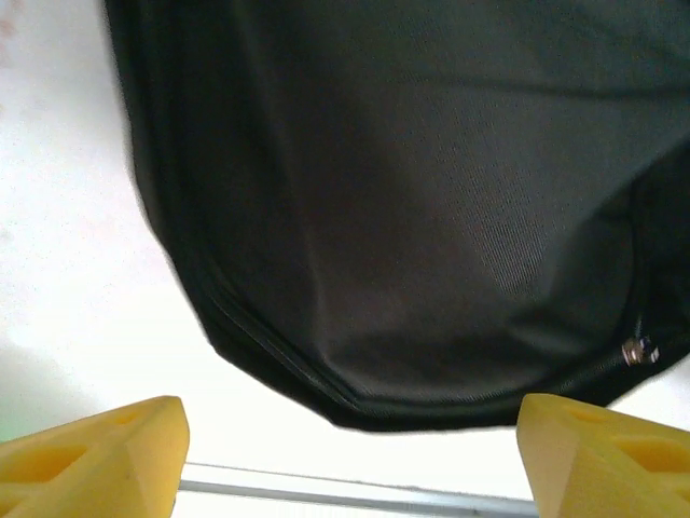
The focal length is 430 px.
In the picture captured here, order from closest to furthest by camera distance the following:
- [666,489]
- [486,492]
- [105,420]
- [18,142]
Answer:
[666,489]
[105,420]
[18,142]
[486,492]

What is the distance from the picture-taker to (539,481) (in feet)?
0.283

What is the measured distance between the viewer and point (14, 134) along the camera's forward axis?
19.1 cm

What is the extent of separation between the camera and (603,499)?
0.065 m

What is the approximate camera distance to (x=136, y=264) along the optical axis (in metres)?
0.218

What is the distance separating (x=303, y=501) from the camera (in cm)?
27.9

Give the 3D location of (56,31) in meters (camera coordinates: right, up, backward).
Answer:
(-0.130, 0.102, -0.189)

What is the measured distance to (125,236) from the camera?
0.701ft

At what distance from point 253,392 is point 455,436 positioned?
15.3 centimetres

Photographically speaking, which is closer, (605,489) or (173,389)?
(605,489)

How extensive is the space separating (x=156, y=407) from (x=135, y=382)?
0.169 metres

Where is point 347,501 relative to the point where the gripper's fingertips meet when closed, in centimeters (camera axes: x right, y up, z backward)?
(0.0, -13.2, -19.6)

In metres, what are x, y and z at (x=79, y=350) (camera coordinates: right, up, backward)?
(-0.138, -0.048, -0.218)

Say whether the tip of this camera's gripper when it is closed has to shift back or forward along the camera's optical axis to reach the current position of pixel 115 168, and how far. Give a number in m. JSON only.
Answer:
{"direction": "forward", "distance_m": 0.113}

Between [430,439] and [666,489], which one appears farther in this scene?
[430,439]

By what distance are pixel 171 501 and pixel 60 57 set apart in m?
0.199

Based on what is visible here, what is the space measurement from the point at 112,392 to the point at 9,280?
76 mm

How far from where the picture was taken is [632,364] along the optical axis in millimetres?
199

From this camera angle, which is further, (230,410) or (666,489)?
(230,410)

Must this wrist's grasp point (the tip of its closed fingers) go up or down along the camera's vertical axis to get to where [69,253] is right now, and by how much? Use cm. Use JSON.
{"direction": "up", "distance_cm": 3.7}

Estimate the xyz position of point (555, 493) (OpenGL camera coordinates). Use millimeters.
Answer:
(40, -44, -79)

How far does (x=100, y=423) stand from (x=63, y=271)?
0.162m

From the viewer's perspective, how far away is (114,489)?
68 millimetres

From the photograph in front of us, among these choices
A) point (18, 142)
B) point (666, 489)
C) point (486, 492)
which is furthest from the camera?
point (486, 492)

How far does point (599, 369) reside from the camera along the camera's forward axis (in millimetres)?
198

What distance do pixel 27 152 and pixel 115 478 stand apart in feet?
0.613

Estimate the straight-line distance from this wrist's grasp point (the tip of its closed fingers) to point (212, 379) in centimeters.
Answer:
17.2
